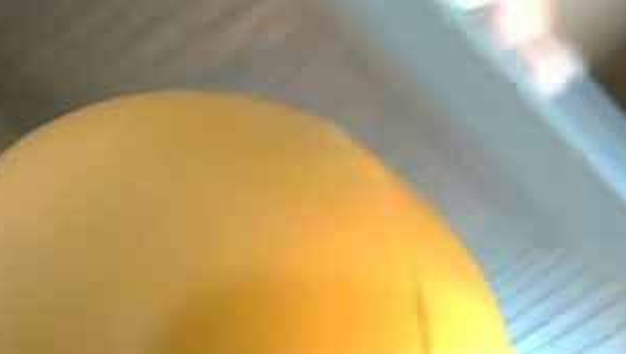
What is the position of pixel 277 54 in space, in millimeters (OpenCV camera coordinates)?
(-15, -50, 277)

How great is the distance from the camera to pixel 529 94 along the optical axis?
0.185 meters

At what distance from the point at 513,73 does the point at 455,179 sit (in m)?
0.105

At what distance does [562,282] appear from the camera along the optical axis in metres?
0.289

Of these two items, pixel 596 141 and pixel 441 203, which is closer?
pixel 596 141

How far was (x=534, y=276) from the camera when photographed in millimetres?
288

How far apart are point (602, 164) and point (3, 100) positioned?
218mm

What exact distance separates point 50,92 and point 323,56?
0.114 meters

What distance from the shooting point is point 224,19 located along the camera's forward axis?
27.5 centimetres

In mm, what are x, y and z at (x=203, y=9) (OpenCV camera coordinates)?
(-45, -69, 274)

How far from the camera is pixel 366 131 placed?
28.1 cm

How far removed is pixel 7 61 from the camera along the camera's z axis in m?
0.264

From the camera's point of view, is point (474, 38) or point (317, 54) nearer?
point (474, 38)

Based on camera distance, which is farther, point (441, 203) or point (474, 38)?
point (441, 203)

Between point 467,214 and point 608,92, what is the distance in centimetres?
7.2

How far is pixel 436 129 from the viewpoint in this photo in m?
0.284

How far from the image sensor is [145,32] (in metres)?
0.271
